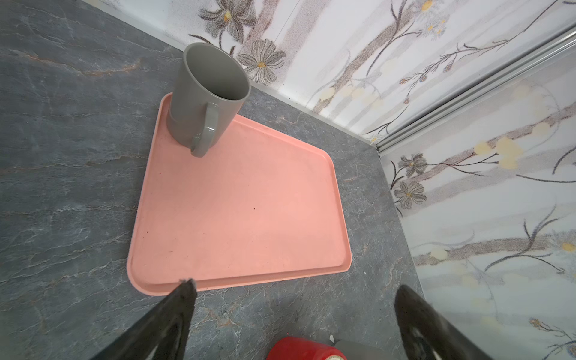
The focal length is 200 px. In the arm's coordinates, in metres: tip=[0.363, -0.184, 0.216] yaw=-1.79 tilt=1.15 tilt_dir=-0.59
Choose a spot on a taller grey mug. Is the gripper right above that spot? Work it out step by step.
Taller grey mug: pixel (202, 93)
Where the gripper would land: (178, 304)
Error right in the picture ≈ -0.052 m (measured in the arm's xy plane; from this camera angle, the point appears right of the landing spot)
Error up in the picture ≈ 0.185 m
Picture right, in the arm's axes = (cos(yaw), sin(yaw)) = (cos(-1.79), sin(-1.79)) = (-0.217, -0.976)
Picture up, in the arm's axes = (-sin(yaw), cos(yaw)) = (0.976, -0.217)
Move = error right × picture right + error up × picture up = -0.052 × (-0.217, -0.976) + 0.185 × (0.976, -0.217) = (0.192, 0.011) m
Goal = tip + move = (0.363, -0.184) + (0.192, 0.011) = (0.555, -0.173) m
Distance to move = √(0.192² + 0.011²) = 0.192 m
Lined up (within 0.02 m)? 0.192 ≥ 0.02, so no
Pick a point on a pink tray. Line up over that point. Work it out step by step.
Pink tray: pixel (242, 211)
Where the gripper would land: (178, 304)
Error right in the picture ≈ 0.061 m
Error up in the picture ≈ 0.118 m
Picture right, in the arm's axes = (cos(yaw), sin(yaw)) = (cos(-1.79), sin(-1.79)) = (-0.217, -0.976)
Picture up, in the arm's axes = (-sin(yaw), cos(yaw)) = (0.976, -0.217)
Move = error right × picture right + error up × picture up = 0.061 × (-0.217, -0.976) + 0.118 × (0.976, -0.217) = (0.102, -0.085) m
Goal = tip + move = (0.363, -0.184) + (0.102, -0.085) = (0.465, -0.269) m
Distance to move = √(0.102² + (-0.085)²) = 0.133 m
Lined up already (within 0.02 m)? 0.133 ≥ 0.02, so no
